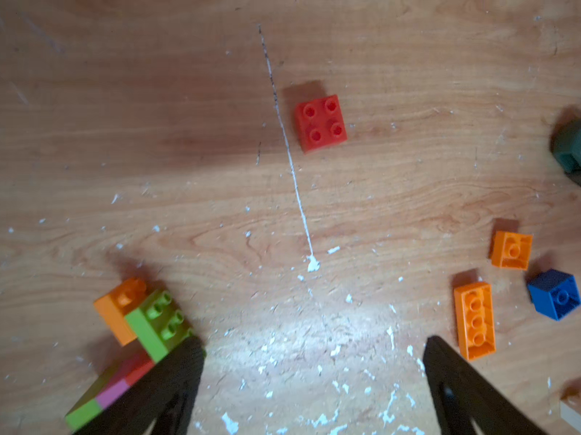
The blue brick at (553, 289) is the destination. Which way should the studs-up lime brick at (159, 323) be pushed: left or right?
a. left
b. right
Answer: b. right
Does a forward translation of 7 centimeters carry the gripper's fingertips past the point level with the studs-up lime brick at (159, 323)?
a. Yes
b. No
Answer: a. Yes
